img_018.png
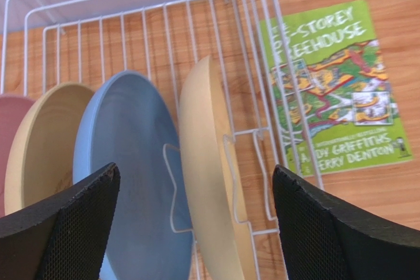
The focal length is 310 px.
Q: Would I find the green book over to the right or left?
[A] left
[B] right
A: [B] right
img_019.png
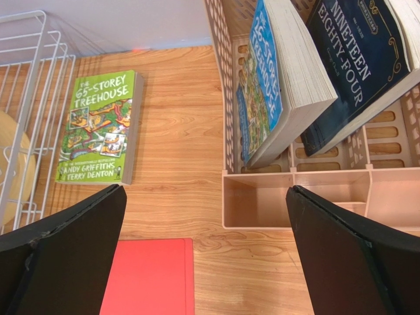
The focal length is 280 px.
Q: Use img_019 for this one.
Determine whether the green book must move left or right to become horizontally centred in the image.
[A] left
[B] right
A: [B] right
